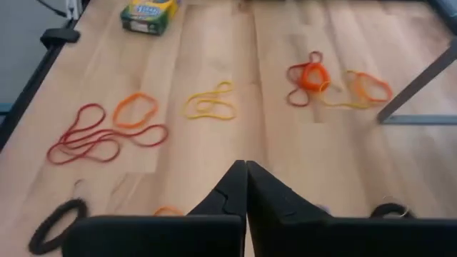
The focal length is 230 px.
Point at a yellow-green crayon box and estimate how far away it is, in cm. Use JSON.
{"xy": [146, 15], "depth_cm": 40.5}
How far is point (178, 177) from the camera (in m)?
0.276
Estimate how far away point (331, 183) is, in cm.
27.8
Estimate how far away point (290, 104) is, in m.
0.341
